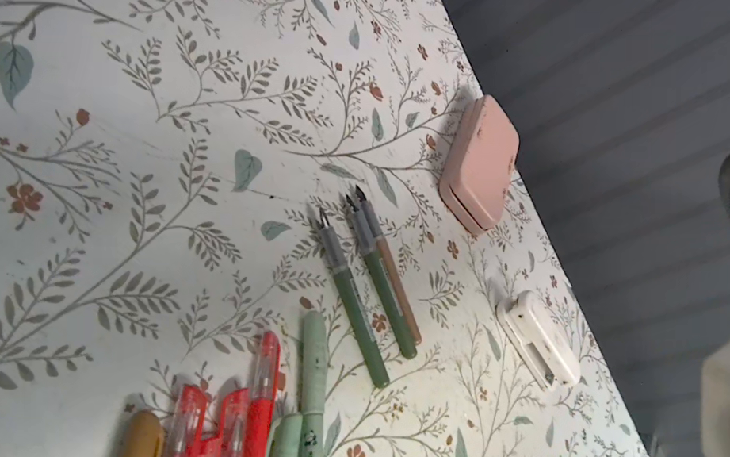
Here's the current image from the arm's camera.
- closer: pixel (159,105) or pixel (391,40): pixel (159,105)
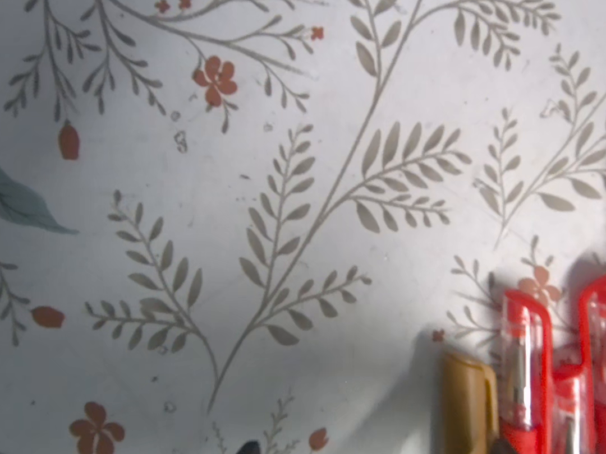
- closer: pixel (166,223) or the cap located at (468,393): the cap located at (468,393)
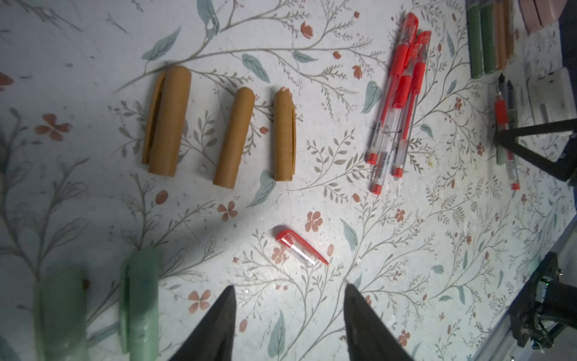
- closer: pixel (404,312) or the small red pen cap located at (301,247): the small red pen cap located at (301,247)
